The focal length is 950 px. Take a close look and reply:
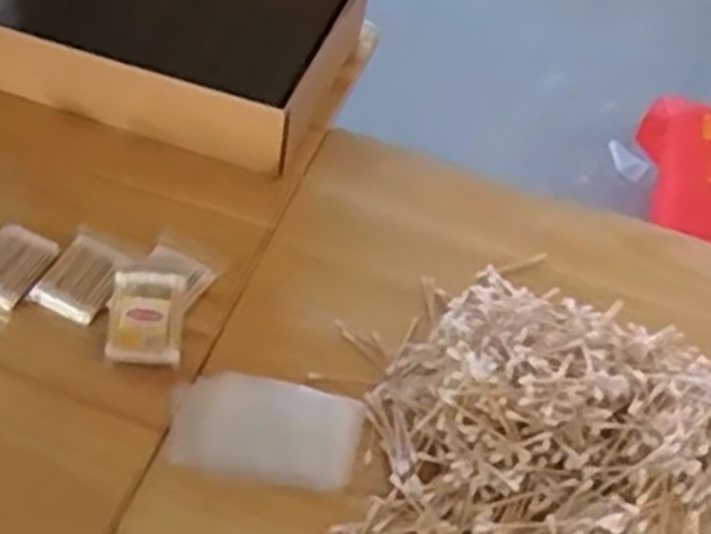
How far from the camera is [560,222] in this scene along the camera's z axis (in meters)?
0.896

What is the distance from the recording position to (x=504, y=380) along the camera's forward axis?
2.271ft

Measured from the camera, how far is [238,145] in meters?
0.850

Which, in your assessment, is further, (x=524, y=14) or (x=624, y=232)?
(x=524, y=14)

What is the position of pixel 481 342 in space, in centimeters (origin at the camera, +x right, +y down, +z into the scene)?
(9.1, 5.6, 72.7)

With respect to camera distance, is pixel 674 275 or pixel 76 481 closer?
pixel 76 481

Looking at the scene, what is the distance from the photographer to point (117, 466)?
2.196 ft

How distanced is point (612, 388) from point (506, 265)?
18.5 cm

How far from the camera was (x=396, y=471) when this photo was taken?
0.690m

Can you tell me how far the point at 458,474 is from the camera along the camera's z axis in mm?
679

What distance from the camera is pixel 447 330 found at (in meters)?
0.760

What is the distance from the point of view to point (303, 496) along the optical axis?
2.234 feet

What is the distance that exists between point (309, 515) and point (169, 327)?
6.93 inches

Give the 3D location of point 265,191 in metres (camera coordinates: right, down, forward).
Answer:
(-0.086, -0.071, 0.890)

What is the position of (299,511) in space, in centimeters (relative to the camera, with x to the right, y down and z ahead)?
(-4.1, 17.1, 67.0)

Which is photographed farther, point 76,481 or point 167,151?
point 167,151

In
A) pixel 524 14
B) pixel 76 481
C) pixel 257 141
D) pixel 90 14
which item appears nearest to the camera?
pixel 76 481

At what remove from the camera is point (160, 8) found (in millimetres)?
988

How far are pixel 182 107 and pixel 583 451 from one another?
432mm

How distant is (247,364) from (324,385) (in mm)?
63

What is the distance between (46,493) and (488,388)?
12.56 inches

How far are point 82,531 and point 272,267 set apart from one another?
11.01 inches

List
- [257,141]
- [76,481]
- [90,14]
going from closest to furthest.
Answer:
[76,481] < [257,141] < [90,14]
